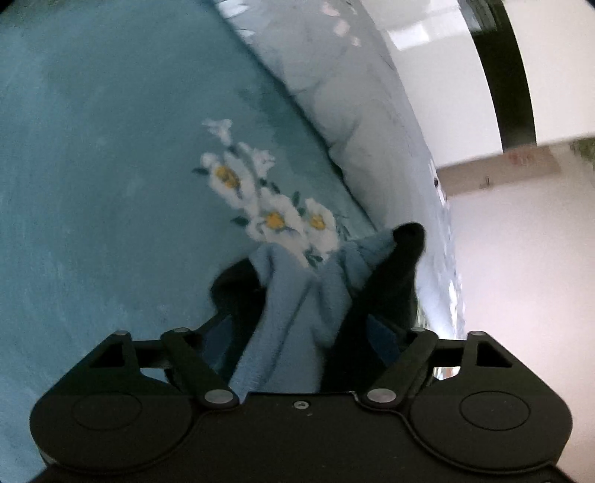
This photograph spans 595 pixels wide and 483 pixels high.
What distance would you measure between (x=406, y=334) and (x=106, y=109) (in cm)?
21.7

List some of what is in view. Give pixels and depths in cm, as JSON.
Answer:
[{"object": "grey-blue duvet", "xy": [371, 149], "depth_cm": 37.3}, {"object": "door", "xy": [501, 168], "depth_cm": 252.1}, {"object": "teal flowered bedspread", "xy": [93, 185], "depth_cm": 12.8}]

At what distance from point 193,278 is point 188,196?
2.37 inches

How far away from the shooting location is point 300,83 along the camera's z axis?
295mm

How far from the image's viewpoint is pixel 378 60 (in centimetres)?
72.1

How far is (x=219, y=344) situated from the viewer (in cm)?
11.2

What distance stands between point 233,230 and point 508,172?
3.382 meters

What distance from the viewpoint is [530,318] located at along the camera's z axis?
1.642 metres

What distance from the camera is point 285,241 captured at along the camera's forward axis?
27.3cm

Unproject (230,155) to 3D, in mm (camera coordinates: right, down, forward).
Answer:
(-64, -82, 231)

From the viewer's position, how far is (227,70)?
0.784 ft

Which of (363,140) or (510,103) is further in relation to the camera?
(510,103)

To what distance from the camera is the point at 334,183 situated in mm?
380

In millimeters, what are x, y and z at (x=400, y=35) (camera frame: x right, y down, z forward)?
(533, -1153, 1108)

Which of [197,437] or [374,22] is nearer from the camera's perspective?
[197,437]

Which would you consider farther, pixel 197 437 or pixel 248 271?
pixel 248 271

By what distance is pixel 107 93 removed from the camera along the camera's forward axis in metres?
0.135

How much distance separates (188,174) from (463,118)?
1.806m
